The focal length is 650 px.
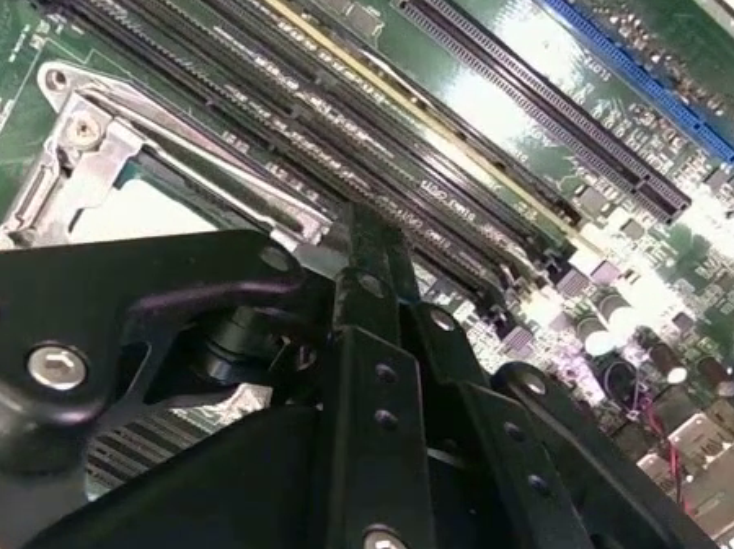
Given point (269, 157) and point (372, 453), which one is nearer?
point (372, 453)

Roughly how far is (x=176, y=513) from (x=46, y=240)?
13.1 cm

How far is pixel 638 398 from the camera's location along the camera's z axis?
185 millimetres

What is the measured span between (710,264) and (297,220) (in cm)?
11.6

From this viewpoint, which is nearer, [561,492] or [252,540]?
[252,540]

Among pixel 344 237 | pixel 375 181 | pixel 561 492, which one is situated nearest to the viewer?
pixel 561 492

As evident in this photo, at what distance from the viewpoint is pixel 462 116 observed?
6.54 inches

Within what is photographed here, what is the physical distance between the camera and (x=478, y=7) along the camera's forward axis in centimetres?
15.6

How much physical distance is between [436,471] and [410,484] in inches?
0.68

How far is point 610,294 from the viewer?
0.190m

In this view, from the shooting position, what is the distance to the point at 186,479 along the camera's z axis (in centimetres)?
6.8

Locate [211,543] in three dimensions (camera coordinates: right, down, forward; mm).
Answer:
(-15, 27, 63)

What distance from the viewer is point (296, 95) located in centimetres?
16.1

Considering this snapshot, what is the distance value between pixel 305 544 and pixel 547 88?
12.5 centimetres

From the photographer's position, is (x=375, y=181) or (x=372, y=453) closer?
(x=372, y=453)

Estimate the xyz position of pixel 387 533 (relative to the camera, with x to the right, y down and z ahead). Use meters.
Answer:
(0.002, 0.027, 0.066)

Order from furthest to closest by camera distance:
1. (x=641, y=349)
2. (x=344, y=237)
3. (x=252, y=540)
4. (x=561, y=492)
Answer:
(x=641, y=349) > (x=344, y=237) > (x=561, y=492) > (x=252, y=540)

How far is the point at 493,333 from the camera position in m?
0.194

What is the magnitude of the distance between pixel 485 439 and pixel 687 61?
0.079m

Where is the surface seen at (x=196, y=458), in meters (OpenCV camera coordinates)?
(-0.019, 0.021, 0.072)

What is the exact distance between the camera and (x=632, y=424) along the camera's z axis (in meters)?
0.208

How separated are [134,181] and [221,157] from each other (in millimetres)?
23

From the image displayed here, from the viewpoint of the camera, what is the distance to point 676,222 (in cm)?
18.2
